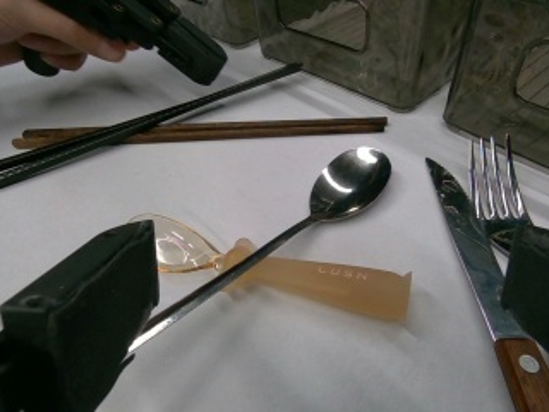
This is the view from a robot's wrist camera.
<question>What's the length of the vector from the spot at pixel <536, 21> to the amber spoon located at <306, 278>, in centimetres? No need to be exact.</question>
<answer>About 15 centimetres</answer>
<question>Can you tell how far the steel spoon handle located at <271, 249> is from the camera, in centimetres? No need to be exact.</question>
<answer>About 16 centimetres</answer>
<question>Report the depth value at the spot at pixel <64, 218>. (in centimetres) No need to be exact.</question>
<answer>About 21 centimetres</answer>
<question>depth from camera for the knife
(in centimetres) No need to be exact.</question>
<answer>About 16 centimetres</answer>
<question>Is the spot at pixel <414, 181> less than 14 centimetres out from the lens? Answer yes or no.</question>
<answer>No</answer>
